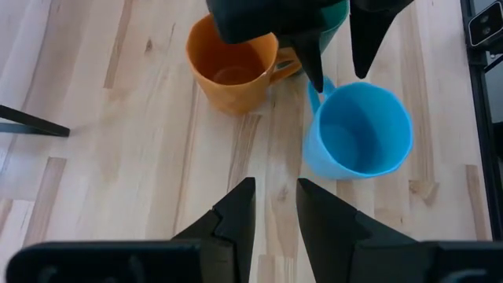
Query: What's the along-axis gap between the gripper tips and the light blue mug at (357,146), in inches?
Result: 7.6 in
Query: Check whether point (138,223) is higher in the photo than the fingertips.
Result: No
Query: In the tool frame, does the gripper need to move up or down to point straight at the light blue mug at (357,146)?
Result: Down
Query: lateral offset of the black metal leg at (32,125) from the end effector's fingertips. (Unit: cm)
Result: Left 23.7 cm
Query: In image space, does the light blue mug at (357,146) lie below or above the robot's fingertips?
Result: Above
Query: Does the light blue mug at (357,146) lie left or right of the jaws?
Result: Right
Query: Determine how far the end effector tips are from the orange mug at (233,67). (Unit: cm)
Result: 25.4 cm
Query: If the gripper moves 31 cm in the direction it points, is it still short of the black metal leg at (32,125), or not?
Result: No
